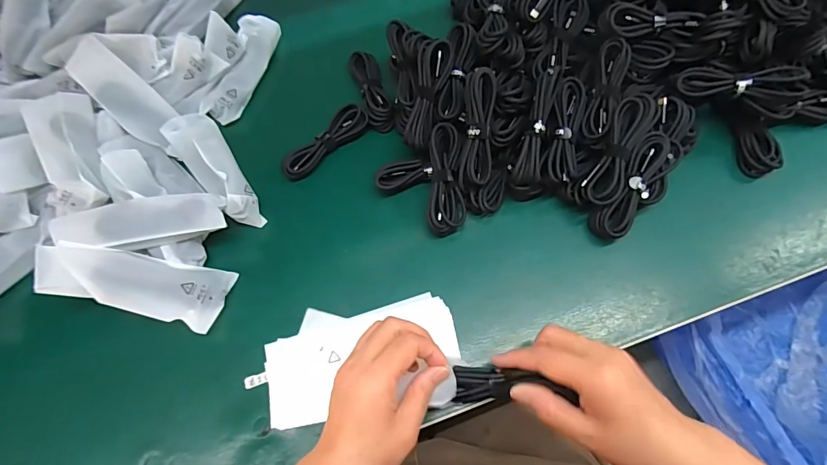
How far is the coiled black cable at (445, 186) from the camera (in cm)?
41.1
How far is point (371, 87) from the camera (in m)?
0.466
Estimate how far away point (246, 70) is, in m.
0.477
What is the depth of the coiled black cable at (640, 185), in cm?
39.9
